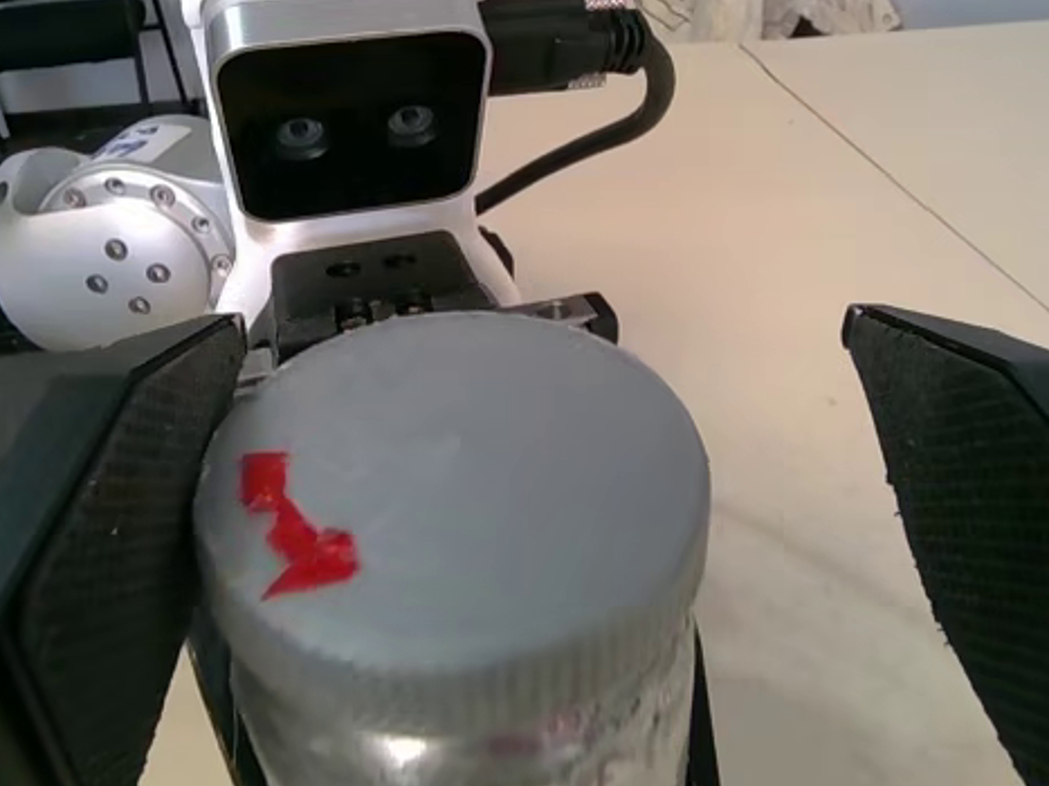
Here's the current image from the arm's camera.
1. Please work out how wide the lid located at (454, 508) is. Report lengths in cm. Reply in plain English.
The physical width of the lid located at (454, 508) comes out to 4.5 cm.
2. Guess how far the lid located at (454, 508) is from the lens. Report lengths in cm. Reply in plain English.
The camera sees the lid located at (454, 508) at a depth of 7.6 cm.
